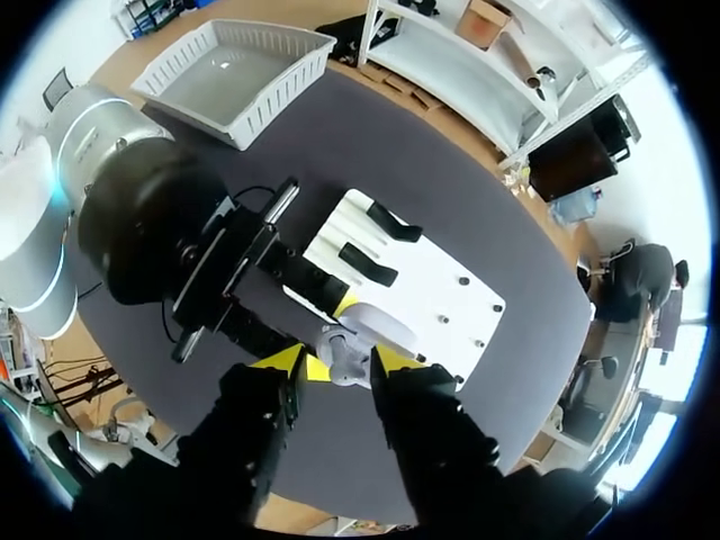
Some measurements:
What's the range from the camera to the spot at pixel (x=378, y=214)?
10.9 in

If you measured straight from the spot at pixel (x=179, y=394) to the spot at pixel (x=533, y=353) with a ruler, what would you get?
23.7 in

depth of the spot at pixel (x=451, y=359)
11.5 in

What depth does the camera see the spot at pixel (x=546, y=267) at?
13.2 in

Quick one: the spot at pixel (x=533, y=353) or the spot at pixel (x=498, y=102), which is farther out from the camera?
the spot at pixel (x=498, y=102)

